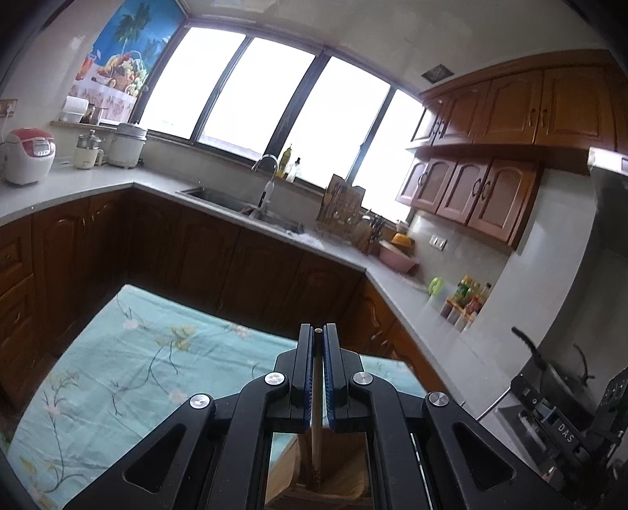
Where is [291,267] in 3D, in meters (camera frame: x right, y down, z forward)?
(-0.127, 0.069, 1.358)

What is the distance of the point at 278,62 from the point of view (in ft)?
4.839

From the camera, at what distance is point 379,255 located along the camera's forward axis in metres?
1.869

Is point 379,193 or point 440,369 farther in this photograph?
point 379,193

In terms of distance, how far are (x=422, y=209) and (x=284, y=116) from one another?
122.9 cm

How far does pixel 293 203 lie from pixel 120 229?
4.009ft

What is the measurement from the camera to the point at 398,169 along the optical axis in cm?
196.4

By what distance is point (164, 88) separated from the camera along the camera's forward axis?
1.359m

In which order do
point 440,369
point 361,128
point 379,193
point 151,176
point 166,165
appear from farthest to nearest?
1. point 379,193
2. point 361,128
3. point 166,165
4. point 151,176
5. point 440,369

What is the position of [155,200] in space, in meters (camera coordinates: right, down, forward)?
(-0.861, -0.309, 1.116)

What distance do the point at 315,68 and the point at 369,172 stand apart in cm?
99.9

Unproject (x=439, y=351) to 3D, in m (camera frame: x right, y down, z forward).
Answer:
(0.435, 0.327, 0.722)

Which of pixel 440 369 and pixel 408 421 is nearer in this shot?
pixel 408 421

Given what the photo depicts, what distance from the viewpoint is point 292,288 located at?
4.585 feet

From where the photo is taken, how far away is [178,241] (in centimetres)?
121.3

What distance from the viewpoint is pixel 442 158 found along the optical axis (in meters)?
1.447

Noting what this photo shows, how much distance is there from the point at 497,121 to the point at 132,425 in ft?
5.211

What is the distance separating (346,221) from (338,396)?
177.1cm

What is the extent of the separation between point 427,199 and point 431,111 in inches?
28.27

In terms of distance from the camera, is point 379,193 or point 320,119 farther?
point 379,193

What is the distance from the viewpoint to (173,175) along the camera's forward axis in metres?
1.583

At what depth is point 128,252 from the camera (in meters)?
1.170

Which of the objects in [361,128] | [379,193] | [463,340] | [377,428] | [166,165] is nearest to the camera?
[377,428]
